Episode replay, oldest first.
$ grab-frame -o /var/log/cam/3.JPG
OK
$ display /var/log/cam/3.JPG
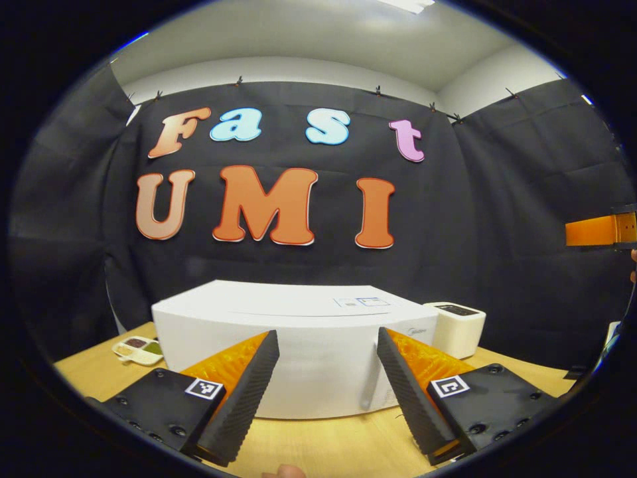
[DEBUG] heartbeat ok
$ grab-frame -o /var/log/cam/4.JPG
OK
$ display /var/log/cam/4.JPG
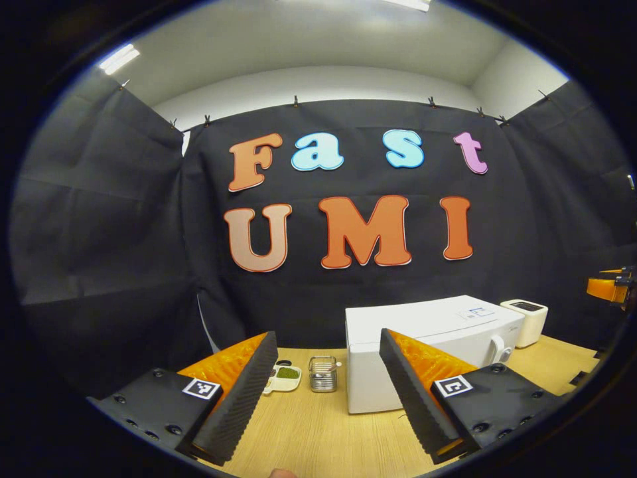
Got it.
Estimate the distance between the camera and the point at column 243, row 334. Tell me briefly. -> Its depth is about 93.4 centimeters.
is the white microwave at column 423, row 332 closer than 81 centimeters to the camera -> Yes.
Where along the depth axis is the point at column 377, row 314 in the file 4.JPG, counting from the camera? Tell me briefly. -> 51.7 centimeters or so.
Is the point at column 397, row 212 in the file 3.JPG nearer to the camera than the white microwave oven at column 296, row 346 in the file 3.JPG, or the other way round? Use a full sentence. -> Pretty sure it's the white microwave oven at column 296, row 346 in the file 3.JPG.
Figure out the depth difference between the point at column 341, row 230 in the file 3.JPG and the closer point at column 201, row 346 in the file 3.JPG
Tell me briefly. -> Depth difference is 55.8 centimeters.
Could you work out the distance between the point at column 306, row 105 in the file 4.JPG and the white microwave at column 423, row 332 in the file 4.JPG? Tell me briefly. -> 118.0 centimeters
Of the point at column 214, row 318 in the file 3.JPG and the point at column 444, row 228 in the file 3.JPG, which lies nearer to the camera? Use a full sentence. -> The point at column 214, row 318 in the file 3.JPG is closer to the camera.
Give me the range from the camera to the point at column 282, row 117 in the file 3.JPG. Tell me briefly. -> 76.3 centimeters from the camera.
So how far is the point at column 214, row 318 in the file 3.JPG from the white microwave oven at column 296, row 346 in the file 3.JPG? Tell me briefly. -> Looks like 10.2 centimeters.
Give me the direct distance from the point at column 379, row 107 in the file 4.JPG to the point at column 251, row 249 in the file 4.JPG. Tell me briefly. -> Best guess: 97.9 centimeters.
